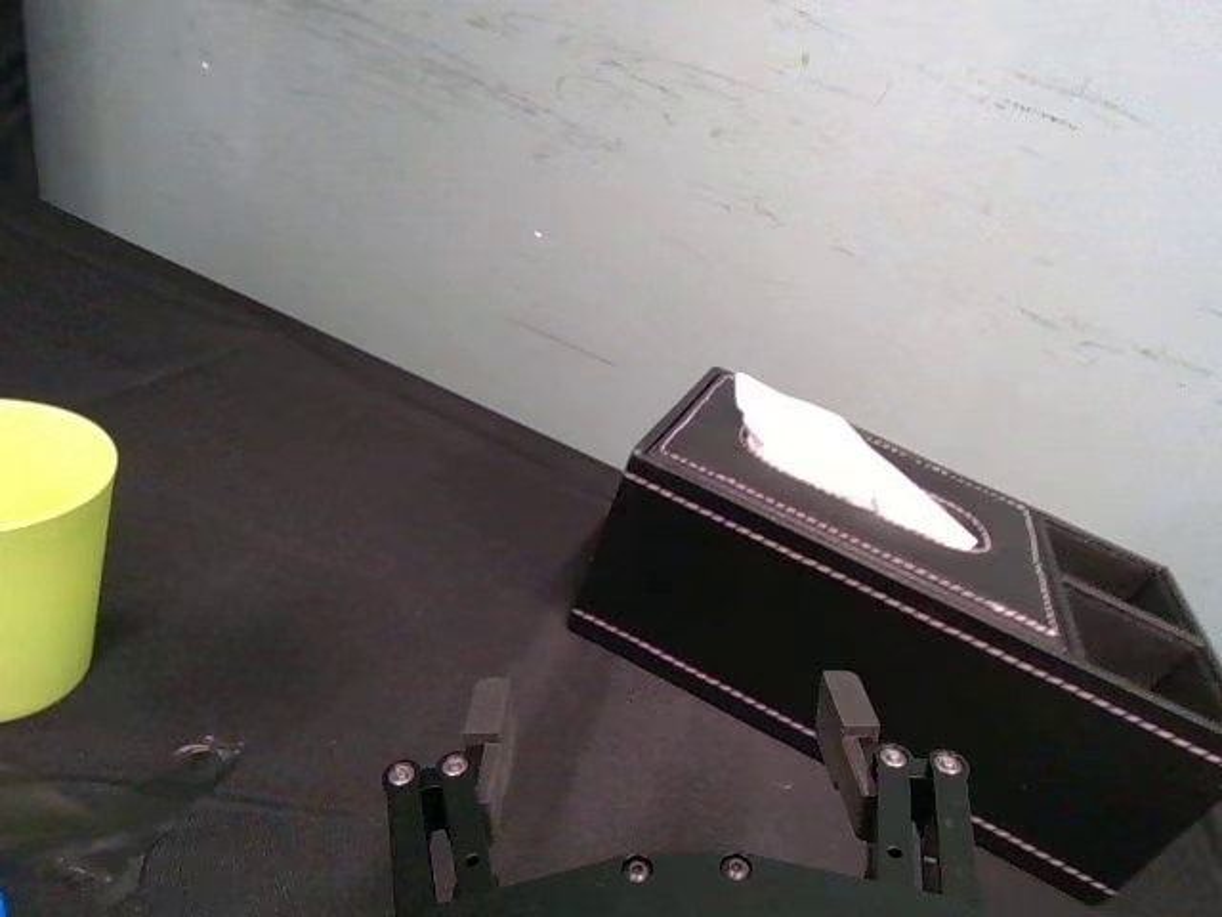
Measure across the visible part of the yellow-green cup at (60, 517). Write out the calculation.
Actual size ≈ 9.2 cm
Endpoints: (60, 407), (60, 700)
Apparent size = 700 - 407 = 293 px
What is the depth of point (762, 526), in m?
0.280
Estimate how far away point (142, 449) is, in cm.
34.9
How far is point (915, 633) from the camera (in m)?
0.273
